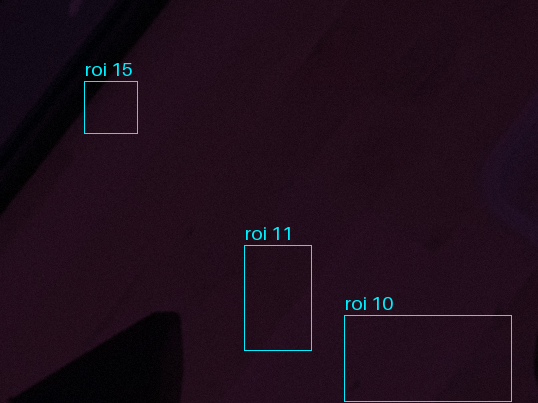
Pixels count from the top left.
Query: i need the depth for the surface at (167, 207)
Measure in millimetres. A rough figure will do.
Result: Roughly 460 mm.
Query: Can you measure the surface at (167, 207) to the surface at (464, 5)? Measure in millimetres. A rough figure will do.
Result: Roughly 219 mm.
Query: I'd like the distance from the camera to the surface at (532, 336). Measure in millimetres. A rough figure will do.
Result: Roughly 366 mm.
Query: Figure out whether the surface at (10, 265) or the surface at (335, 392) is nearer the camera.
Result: The surface at (335, 392).
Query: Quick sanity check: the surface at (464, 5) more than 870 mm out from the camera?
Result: No.
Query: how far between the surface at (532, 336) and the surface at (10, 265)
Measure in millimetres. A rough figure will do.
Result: Roughly 331 mm.
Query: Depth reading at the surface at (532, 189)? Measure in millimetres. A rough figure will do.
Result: Roughly 379 mm.
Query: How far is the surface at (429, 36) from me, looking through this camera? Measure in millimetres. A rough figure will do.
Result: Roughly 433 mm.
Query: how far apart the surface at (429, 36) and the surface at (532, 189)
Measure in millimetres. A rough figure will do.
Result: Roughly 115 mm.
